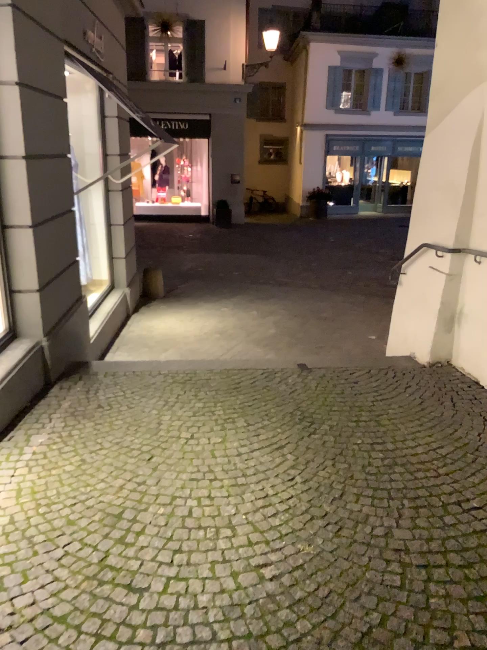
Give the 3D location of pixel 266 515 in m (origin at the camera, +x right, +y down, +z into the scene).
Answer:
(0.10, 0.80, 2.17)

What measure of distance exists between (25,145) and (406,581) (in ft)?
10.0

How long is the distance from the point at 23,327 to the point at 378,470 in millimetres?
2309

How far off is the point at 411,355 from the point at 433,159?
1.50 meters

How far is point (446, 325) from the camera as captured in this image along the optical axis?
391 centimetres

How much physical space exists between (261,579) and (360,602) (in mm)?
326

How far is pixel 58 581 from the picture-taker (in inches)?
68.9

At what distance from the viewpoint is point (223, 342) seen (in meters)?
4.48

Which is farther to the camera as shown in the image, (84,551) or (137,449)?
(137,449)

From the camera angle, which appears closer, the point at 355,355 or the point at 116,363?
the point at 116,363

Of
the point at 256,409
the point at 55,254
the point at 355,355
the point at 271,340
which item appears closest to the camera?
the point at 256,409

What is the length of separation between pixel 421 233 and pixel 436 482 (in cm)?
218

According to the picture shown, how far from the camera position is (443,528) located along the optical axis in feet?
6.92

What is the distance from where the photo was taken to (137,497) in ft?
7.40

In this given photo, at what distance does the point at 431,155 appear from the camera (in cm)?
398

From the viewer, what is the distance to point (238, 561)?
74.4 inches

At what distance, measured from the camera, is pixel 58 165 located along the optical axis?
3.73 meters

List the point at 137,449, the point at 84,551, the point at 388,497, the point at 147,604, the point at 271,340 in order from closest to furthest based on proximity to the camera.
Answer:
1. the point at 147,604
2. the point at 84,551
3. the point at 388,497
4. the point at 137,449
5. the point at 271,340

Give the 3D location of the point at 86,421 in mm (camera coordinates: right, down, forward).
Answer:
(-868, 575, 2996)

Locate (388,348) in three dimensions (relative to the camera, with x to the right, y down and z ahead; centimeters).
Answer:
(120, 25, 446)

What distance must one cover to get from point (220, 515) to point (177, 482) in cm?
32

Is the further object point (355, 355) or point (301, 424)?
point (355, 355)

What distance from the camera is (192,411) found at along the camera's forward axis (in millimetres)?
3191
